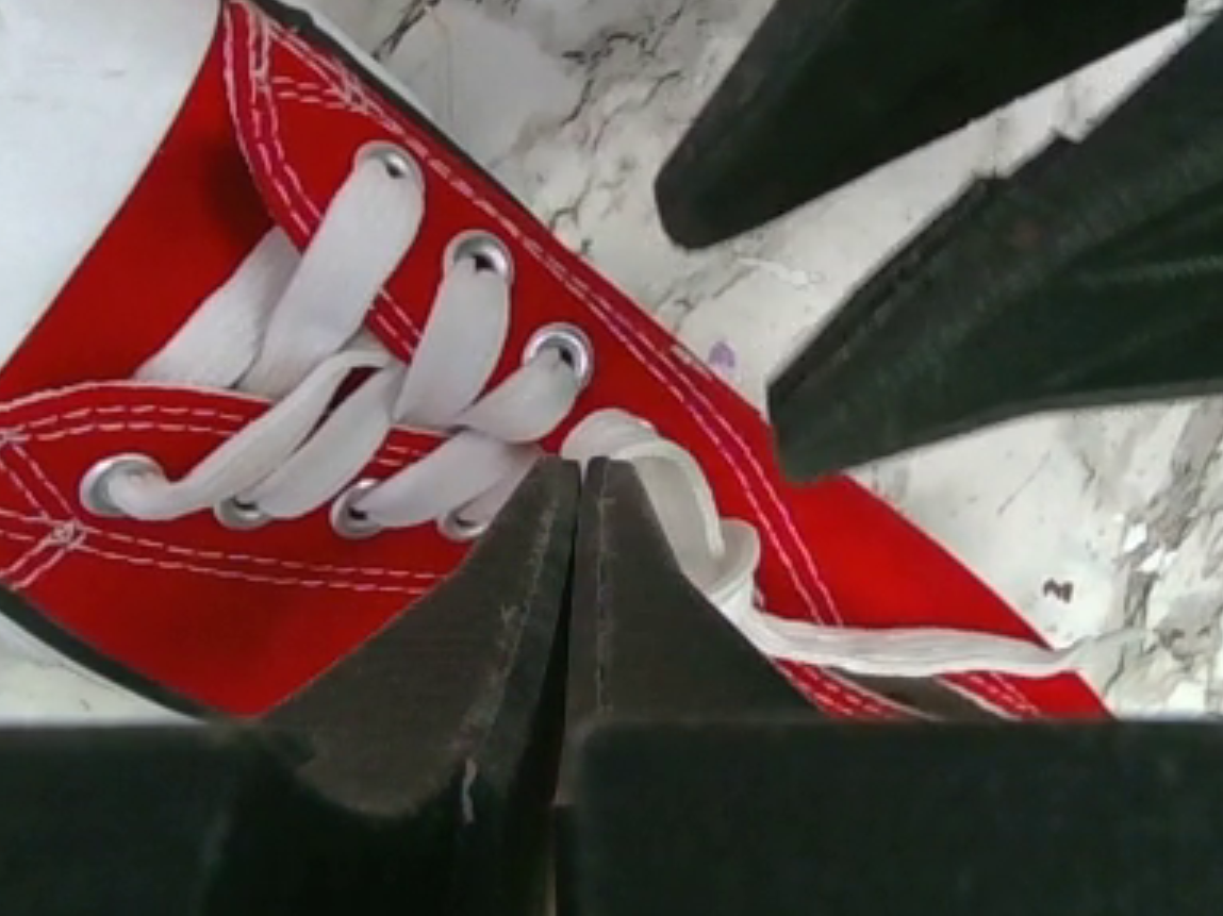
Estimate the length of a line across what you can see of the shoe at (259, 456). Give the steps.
True size ≈ 8.0 cm
Opposite edges: (84, 665), (493, 179)
Size in pixels = √((493 − 84)² + (665 − 179)²) = 635 px
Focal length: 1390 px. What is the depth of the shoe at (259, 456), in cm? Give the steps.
Distance from the camera = focal length × true size / size in pixels = 1390 × 8.0 / 635 = 17.5 cm
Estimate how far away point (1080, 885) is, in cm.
3.2
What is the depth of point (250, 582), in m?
0.182
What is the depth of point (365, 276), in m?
0.166
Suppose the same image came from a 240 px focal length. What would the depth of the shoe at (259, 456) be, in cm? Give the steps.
Distance from the camera = focal length × true size / size in pixels = 240 × 8.0 / 635 = 3.0 cm
